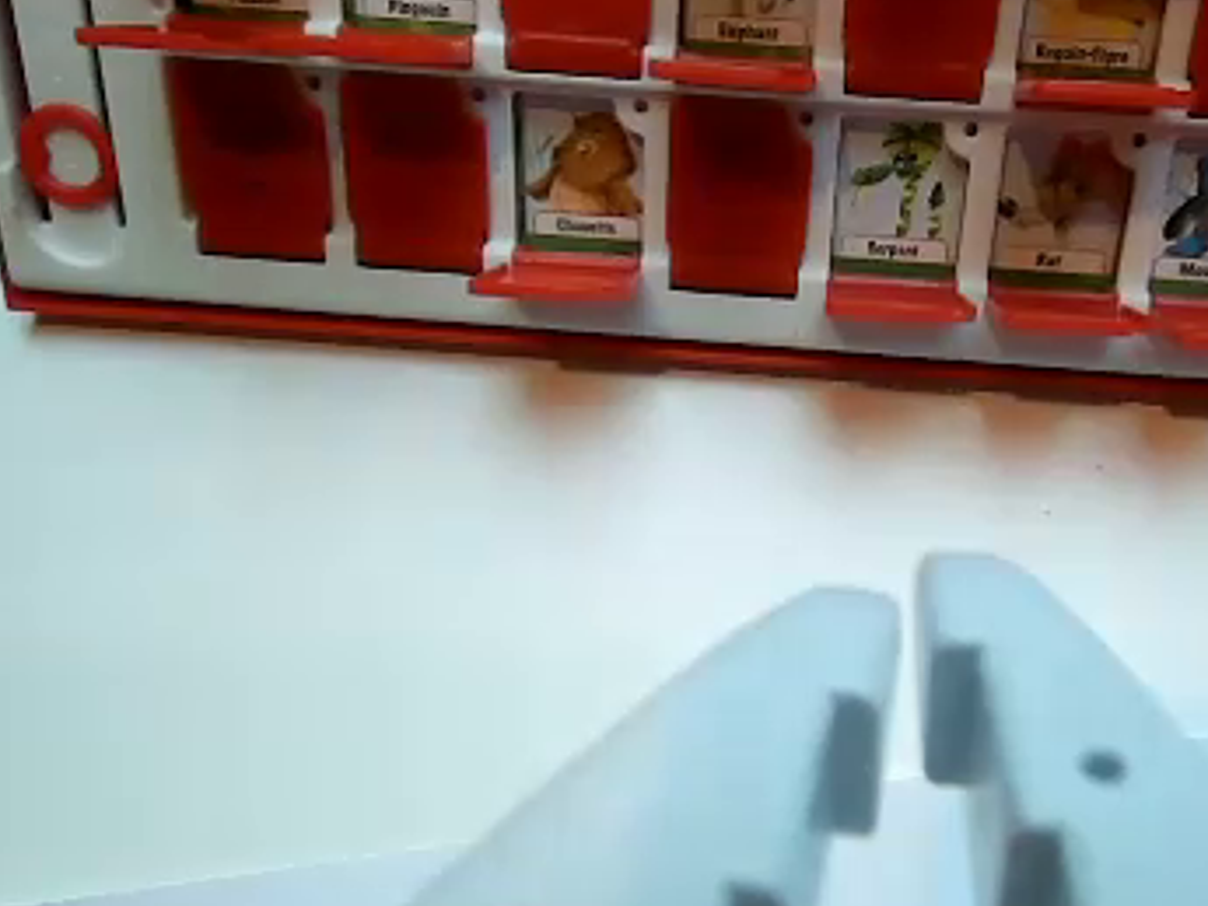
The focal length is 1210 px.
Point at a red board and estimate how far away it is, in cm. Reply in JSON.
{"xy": [414, 148], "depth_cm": 23.4}
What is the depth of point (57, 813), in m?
0.217
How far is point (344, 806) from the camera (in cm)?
21.8
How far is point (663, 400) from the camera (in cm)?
25.2
